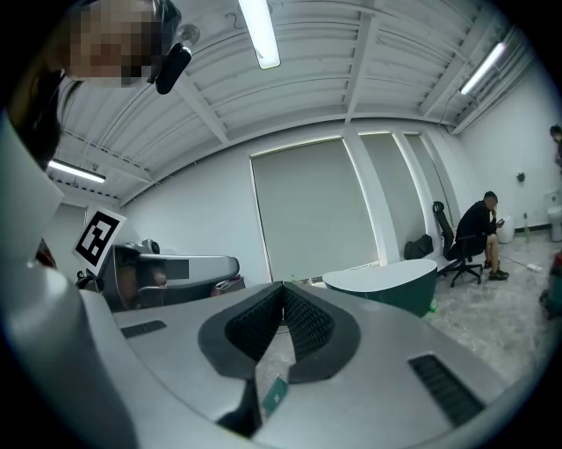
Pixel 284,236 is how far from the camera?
1.86 meters
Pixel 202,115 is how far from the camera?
1.25 meters
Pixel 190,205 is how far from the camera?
1.98 meters
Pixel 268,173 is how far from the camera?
2.03 meters
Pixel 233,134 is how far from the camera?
1.81 meters
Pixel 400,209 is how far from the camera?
1.64 meters
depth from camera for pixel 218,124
1.53 meters
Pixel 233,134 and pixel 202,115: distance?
0.61 meters
